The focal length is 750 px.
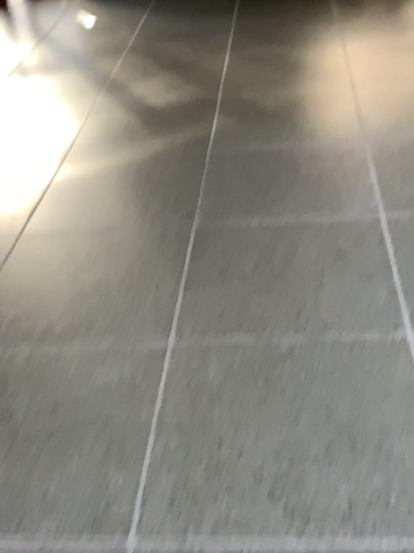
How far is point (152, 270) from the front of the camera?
2.60 metres

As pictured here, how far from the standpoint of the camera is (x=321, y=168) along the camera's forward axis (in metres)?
3.09

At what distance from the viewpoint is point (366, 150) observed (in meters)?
3.18

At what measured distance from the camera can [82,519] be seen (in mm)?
1766

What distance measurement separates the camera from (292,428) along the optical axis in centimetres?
192

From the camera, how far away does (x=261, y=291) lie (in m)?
2.42

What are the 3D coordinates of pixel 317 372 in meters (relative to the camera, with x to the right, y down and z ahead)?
(0.30, 0.26, 2.08)

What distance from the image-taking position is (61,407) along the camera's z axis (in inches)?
82.1

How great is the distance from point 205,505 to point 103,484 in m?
0.26

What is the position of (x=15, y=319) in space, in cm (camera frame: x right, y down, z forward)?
(-62, 14, 245)

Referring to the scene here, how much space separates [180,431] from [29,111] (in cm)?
264

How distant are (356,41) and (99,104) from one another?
1629 mm

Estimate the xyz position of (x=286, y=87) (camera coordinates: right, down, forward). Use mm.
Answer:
(425, -1013, 3940)

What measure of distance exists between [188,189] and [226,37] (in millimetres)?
2158

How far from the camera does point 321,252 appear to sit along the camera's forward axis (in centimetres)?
257

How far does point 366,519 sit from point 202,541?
0.36 m

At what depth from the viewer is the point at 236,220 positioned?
9.23 ft
